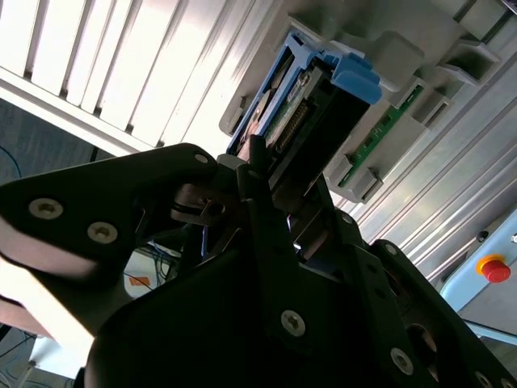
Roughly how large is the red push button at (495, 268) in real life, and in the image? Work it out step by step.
True size ≈ 2.9 cm
Edge pixels: (495, 259), (495, 282)
Apparent size = 282 − 259 = 23 px
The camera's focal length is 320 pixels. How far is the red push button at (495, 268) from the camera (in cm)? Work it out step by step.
Distance from the camera = focal length × true size / apparent size = 320 × 2.9 / 23 = 40.3 cm
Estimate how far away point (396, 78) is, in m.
0.204
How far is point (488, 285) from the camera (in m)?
0.443
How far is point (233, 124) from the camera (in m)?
0.361
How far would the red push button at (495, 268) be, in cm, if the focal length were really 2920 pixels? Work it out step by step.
Distance from the camera = focal length × true size / apparent size = 2920 × 2.9 / 23 = 368.2 cm
